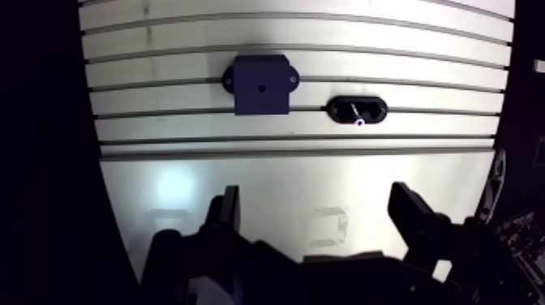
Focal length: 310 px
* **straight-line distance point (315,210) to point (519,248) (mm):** 2312
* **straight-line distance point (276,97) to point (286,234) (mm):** 299
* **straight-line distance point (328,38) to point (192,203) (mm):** 368
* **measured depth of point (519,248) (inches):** 68
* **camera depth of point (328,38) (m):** 0.45
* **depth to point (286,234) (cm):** 60
